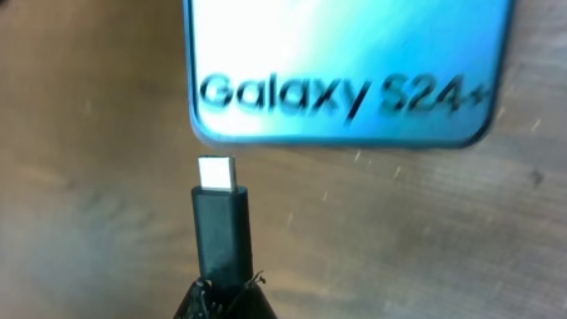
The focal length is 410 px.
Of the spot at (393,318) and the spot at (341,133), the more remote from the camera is the spot at (393,318).
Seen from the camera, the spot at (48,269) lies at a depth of 34.3 centimetres.
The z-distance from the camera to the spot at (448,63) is 9.9 centimetres.
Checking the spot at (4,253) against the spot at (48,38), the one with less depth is the spot at (48,38).
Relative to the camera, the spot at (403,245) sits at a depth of 19.5 centimetres.
